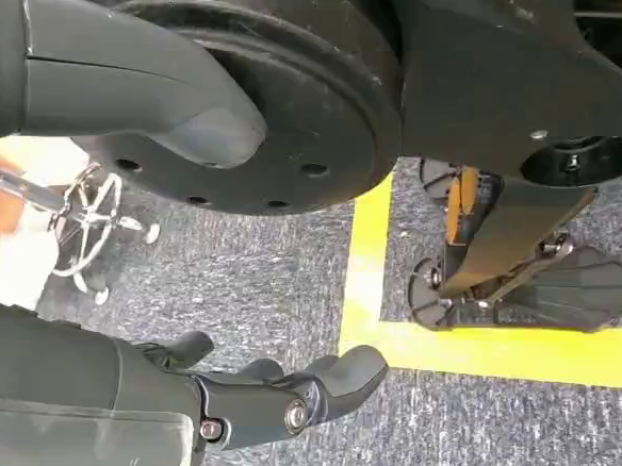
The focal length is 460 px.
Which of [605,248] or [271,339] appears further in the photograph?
[271,339]

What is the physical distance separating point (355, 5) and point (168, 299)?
3.316 ft

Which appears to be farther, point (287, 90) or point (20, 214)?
point (20, 214)

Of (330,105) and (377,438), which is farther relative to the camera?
(377,438)

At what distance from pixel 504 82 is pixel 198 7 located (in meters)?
0.12

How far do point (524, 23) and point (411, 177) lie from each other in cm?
62.5

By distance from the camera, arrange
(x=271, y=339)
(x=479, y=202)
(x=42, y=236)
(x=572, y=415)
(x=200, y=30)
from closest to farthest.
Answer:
(x=200, y=30)
(x=479, y=202)
(x=572, y=415)
(x=271, y=339)
(x=42, y=236)

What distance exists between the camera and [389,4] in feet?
0.47

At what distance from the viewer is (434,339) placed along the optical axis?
0.66 metres

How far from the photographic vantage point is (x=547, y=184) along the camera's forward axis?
256 mm

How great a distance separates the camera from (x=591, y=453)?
513mm

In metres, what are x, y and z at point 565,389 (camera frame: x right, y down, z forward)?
(0.285, 0.178, 0.546)

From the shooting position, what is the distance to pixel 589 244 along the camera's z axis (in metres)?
0.59

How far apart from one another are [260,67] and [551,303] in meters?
0.56

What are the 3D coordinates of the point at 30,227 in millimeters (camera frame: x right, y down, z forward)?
(-831, -18, 1280)

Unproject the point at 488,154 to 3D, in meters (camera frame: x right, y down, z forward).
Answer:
(0.083, -0.037, 0.229)

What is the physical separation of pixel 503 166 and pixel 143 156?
0.17 metres

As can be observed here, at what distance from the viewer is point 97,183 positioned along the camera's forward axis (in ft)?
4.10

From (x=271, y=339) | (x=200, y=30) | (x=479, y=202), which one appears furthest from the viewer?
(x=271, y=339)

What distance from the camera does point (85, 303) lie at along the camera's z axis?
4.134 feet

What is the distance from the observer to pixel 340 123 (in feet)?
0.43

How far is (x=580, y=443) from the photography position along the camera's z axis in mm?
520

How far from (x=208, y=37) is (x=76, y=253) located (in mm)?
1288
